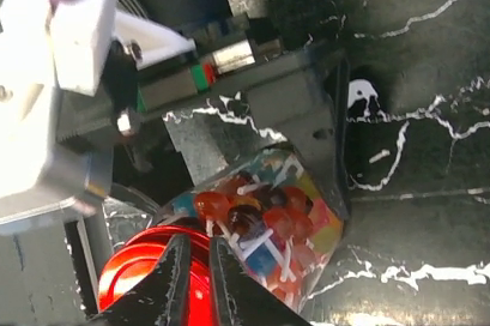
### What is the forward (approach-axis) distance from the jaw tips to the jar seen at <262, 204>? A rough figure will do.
4 cm

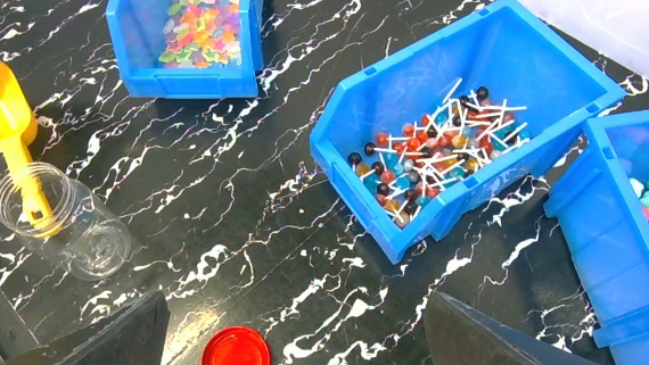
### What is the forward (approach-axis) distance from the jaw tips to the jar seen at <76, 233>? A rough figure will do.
17 cm

